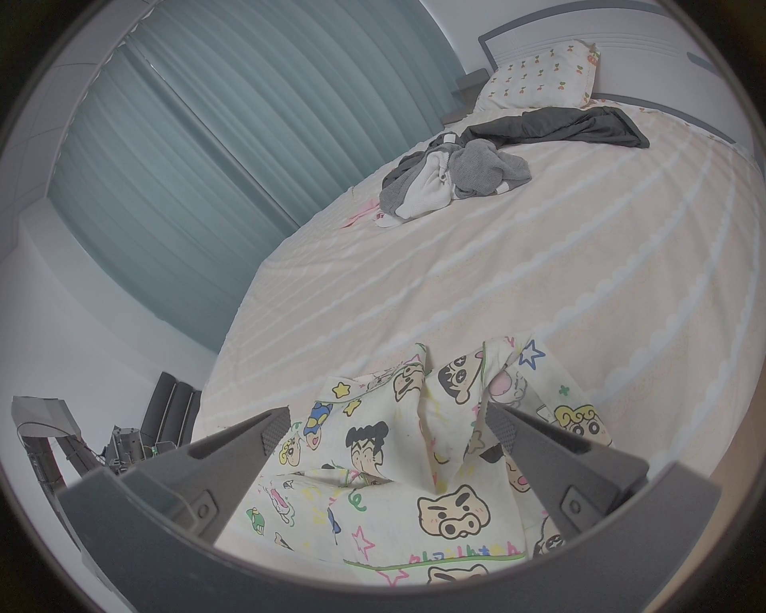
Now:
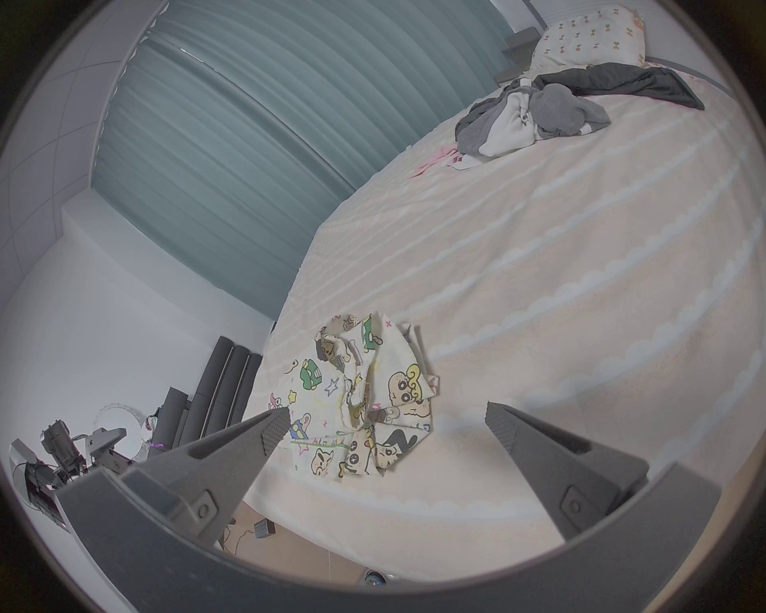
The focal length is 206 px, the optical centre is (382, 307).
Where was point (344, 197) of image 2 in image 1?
[288, 234]
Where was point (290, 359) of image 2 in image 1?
[222, 413]
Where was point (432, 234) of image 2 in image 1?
[342, 301]
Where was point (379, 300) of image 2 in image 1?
[293, 366]
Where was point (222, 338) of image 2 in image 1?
[164, 374]
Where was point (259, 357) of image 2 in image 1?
[203, 394]
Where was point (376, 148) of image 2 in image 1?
[321, 185]
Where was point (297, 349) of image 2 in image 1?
[228, 403]
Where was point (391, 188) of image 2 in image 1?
[324, 236]
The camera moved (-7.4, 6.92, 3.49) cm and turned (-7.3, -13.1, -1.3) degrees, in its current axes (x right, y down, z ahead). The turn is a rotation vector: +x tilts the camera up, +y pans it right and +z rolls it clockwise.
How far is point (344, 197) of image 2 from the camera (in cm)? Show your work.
Match in image 1: (288, 234)
Lens distortion: too large to triangulate
Estimated depth: about 139.9 cm
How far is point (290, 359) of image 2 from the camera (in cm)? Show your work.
Match in image 1: (222, 413)
Lens distortion: too large to triangulate
Estimated depth: about 48.3 cm
